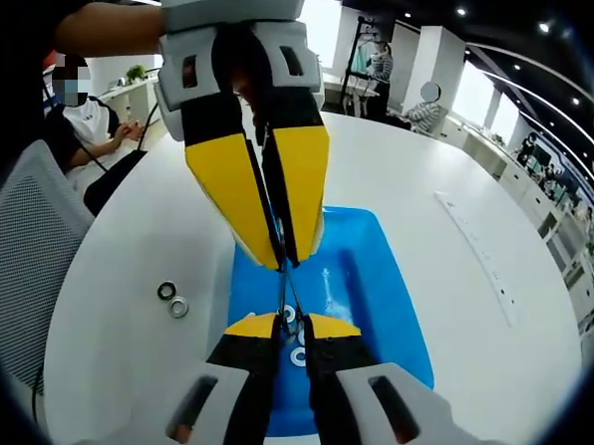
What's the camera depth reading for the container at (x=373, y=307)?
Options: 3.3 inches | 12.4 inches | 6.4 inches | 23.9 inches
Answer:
6.4 inches
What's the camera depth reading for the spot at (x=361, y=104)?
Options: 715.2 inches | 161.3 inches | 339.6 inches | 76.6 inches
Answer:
76.6 inches
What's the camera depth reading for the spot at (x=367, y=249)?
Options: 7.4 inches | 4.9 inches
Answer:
7.4 inches
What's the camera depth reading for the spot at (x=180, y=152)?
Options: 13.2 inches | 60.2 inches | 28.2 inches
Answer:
13.2 inches
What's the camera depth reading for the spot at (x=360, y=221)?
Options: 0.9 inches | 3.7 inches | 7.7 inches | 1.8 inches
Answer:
7.7 inches
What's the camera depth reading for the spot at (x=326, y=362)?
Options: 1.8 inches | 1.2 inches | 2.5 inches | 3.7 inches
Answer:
2.5 inches
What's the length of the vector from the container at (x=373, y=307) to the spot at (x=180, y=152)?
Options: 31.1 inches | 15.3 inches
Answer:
15.3 inches
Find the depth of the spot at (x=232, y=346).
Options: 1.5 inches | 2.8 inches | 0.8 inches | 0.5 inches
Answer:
2.8 inches
